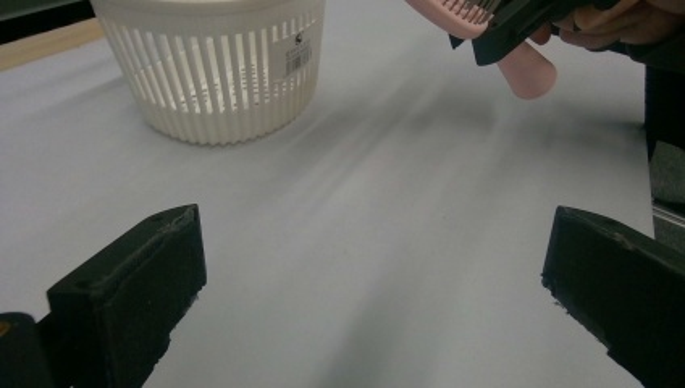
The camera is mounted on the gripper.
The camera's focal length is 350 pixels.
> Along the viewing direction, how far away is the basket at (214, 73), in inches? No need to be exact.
Depth: 8in.
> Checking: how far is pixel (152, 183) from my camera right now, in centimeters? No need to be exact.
The depth is 23cm.
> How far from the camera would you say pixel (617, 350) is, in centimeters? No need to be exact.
Somewhere near 7cm.
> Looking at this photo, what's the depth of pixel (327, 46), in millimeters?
382mm, roughly.
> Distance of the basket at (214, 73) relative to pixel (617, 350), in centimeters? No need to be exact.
Looks like 22cm.
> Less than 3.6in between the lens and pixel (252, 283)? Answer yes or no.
no
